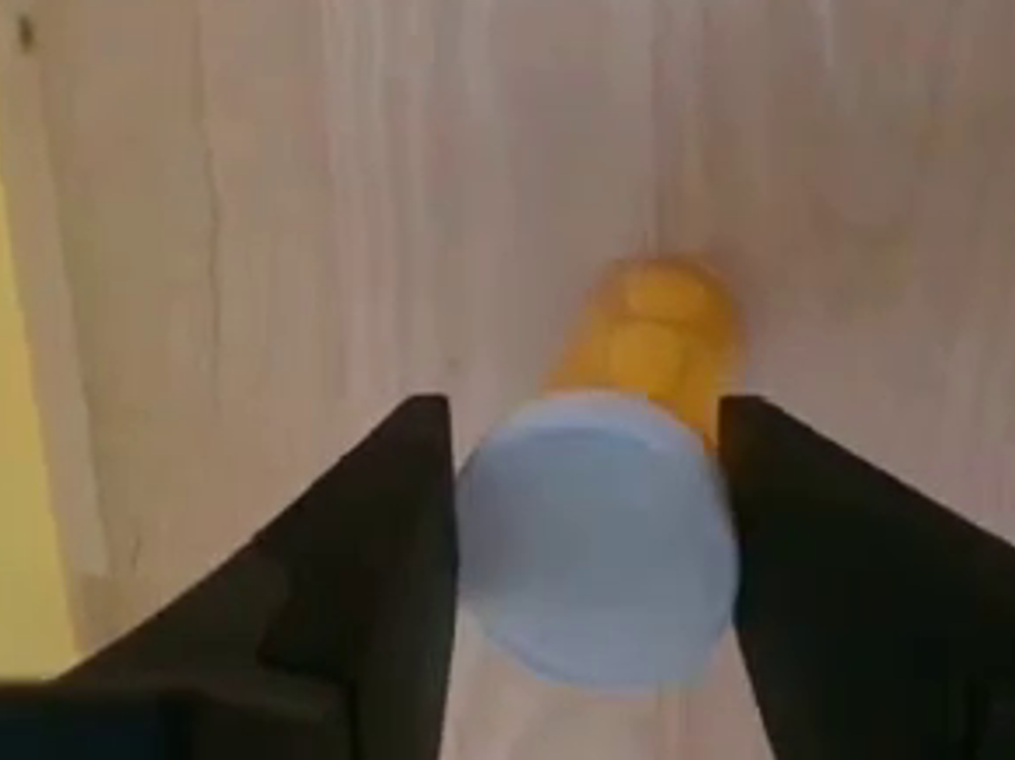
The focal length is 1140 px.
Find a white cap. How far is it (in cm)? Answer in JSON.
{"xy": [593, 502], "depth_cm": 9.7}
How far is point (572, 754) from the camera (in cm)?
17.6
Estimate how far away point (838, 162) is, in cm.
14.4
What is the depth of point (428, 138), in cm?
15.8
